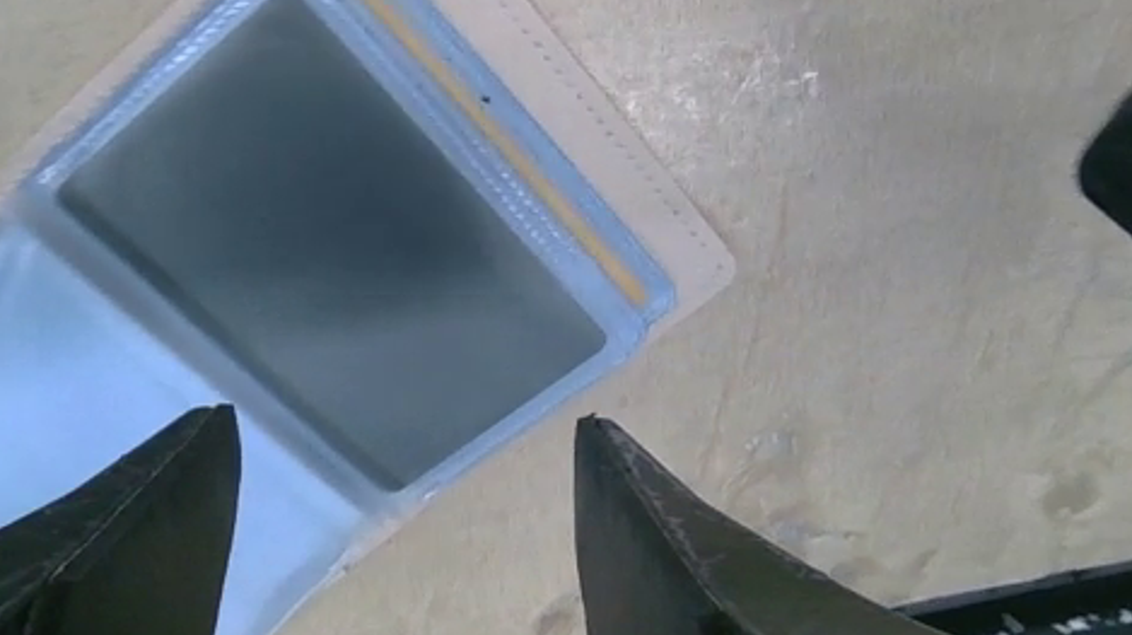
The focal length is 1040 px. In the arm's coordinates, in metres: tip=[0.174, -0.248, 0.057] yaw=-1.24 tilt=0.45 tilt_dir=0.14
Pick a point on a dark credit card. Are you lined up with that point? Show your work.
Dark credit card: at (336, 232)
Where the gripper would land: (388, 297)
Offset right in the picture ≈ -0.008 m
Offset up in the picture ≈ 0.013 m
Picture right, in the arm's axes = (cos(yaw), sin(yaw)) = (cos(-1.24), sin(-1.24)) = (0.325, -0.946)
Picture up, in the arm's axes = (-sin(yaw), cos(yaw)) = (0.946, 0.325)
Move = offset right × picture right + offset up × picture up = -0.008 × (0.325, -0.946) + 0.013 × (0.946, 0.325) = (0.010, 0.012) m
Goal = tip + move = (0.174, -0.248) + (0.010, 0.012) = (0.184, -0.236) m
Length of the move = √(0.010² + 0.012²) = 0.016 m
Lined up (within 0.02 m)? 0.016 < 0.02, so yes
